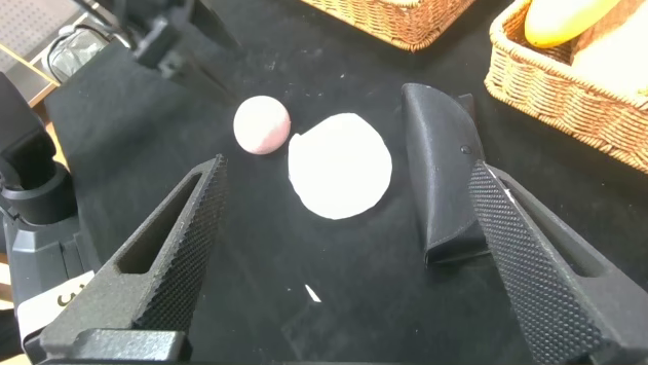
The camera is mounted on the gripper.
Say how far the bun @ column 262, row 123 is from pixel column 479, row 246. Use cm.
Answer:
About 25.3 cm.
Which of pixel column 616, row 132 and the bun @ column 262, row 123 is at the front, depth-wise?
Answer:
Pixel column 616, row 132.
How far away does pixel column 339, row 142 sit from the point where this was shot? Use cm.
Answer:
About 33.9 cm.
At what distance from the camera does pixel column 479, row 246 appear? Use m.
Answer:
About 0.269 m.
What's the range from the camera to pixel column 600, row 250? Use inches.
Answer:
About 9.8 in.
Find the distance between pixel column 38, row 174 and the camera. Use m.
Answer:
About 0.471 m.
